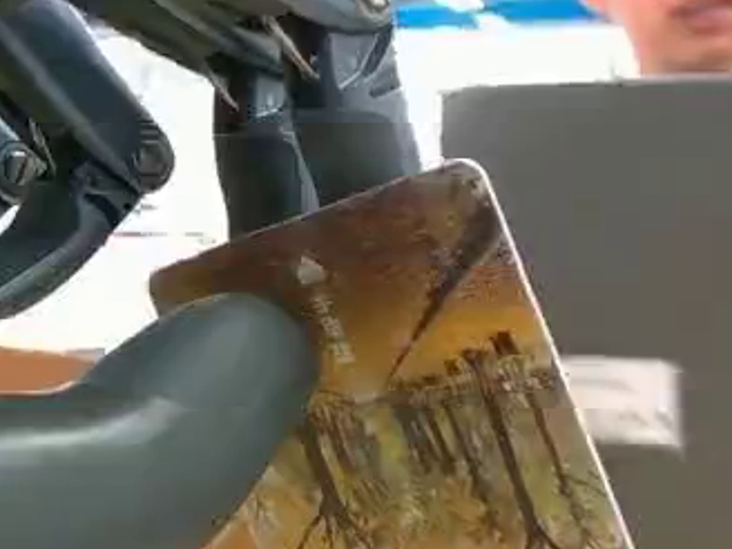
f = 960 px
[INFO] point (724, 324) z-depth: 31 cm
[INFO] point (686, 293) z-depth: 31 cm
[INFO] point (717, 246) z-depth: 31 cm
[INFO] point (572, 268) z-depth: 33 cm
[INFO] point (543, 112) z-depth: 32 cm
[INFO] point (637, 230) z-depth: 32 cm
